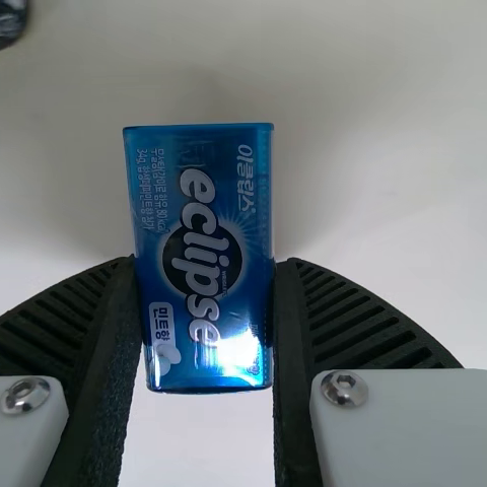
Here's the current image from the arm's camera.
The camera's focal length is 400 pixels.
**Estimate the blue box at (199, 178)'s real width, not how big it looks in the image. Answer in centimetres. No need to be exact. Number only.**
4

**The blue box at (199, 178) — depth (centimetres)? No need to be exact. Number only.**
10

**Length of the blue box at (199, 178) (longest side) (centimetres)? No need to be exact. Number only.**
7

